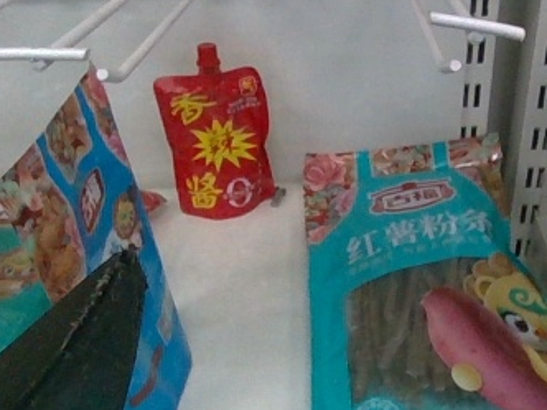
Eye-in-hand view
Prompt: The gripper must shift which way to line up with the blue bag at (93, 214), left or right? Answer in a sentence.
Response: To line up with the blue bag at (93, 214), the gripper must shift left.

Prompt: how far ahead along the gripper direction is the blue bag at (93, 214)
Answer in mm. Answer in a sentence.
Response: The along-axis distance from the fingertips to the blue bag at (93, 214) works out to 240 mm.

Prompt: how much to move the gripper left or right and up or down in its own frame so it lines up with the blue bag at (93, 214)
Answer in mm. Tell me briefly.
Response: Move 160 mm to the left and 174 mm down.

